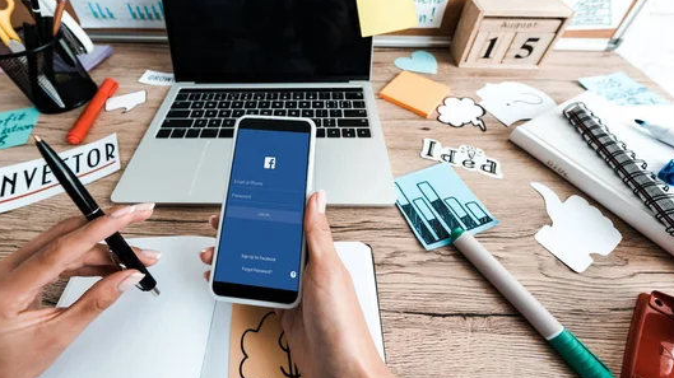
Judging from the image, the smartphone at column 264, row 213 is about sixteen centimetres long.
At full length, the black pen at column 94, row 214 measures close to fifteen centimetres.
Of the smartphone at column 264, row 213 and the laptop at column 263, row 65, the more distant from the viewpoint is the laptop.
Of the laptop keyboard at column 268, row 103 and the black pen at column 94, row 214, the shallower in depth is the black pen.
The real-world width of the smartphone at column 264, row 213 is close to seven centimetres.
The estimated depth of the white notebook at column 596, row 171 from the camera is thirty-six centimetres.
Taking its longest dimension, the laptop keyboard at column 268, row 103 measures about twenty-three centimetres.
